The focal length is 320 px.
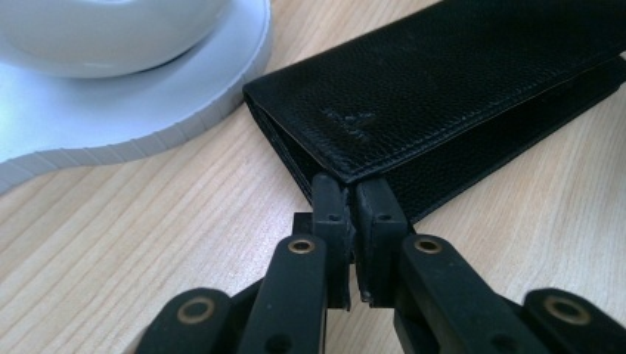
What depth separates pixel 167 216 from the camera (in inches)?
5.58

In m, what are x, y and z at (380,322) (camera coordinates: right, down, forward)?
(0.026, 0.058, 0.127)

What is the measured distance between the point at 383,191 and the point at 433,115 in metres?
0.033

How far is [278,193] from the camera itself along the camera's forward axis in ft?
0.485

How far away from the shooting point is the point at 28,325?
122 mm

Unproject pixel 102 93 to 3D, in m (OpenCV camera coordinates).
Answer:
(-0.101, -0.040, 0.153)

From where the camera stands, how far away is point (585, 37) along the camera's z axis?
13.5cm

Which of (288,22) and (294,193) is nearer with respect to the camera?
(294,193)

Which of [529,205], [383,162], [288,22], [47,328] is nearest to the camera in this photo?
[383,162]

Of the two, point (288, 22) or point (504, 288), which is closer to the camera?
point (504, 288)

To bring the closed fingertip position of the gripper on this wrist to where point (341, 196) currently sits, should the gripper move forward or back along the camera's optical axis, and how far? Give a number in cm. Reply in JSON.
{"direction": "back", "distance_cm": 2.6}

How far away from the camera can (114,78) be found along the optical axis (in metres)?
0.157

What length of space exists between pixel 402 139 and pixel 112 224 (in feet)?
0.415

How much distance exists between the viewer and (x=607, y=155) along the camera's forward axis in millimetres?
161

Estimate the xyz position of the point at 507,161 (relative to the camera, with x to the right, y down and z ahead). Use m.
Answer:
(0.090, -0.007, 0.148)

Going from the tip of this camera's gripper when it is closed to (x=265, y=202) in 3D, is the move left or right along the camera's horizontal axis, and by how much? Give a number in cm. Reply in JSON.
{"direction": "left", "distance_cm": 3.2}

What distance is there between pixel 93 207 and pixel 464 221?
6.57 inches

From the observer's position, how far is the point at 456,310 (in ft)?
0.174

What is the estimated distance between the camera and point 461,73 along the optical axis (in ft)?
0.396

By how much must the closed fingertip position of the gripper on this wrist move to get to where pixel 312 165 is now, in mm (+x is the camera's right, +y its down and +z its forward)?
(-10, -12, 11)

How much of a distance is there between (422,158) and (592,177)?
91 millimetres

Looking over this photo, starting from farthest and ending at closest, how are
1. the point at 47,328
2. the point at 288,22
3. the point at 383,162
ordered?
the point at 288,22
the point at 47,328
the point at 383,162

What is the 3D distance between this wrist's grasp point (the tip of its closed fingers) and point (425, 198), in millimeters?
38

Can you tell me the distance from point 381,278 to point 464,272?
0.022 meters

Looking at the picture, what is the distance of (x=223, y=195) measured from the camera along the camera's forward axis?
0.481ft

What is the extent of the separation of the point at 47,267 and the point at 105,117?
68 millimetres

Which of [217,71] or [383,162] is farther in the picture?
[217,71]
